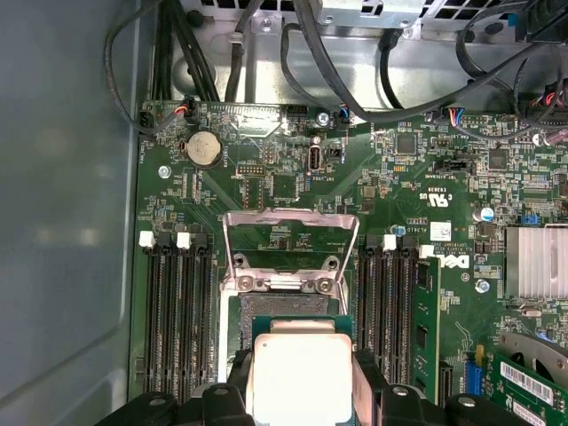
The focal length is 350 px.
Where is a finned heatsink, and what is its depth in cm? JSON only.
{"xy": [537, 261], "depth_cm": 20.0}
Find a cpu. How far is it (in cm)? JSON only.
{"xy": [299, 377], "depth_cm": 14.8}
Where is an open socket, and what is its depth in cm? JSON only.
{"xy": [286, 305], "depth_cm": 20.5}
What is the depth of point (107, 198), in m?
0.179
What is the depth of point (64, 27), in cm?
13.4
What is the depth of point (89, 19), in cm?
15.3
